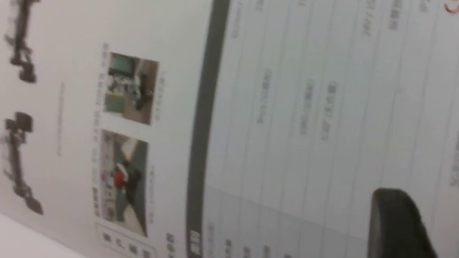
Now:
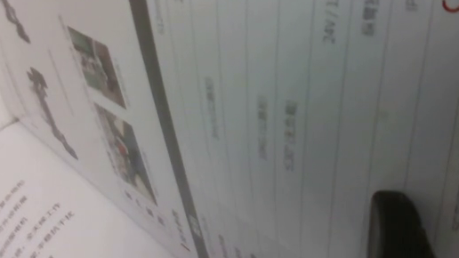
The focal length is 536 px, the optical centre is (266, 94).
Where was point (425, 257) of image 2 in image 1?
on the gripper
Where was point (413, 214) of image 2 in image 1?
on the gripper
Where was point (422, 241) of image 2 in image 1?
on the gripper
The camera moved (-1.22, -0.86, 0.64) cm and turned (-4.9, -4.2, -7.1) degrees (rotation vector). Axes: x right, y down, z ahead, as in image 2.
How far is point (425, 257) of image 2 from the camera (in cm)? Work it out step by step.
In image 1: it moves with the camera, so can't triangulate
Depth by eye ≈ 8.2 cm
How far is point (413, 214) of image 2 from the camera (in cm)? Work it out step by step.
In image 1: it moves with the camera, so can't triangulate
Depth by eye ≈ 9.7 cm
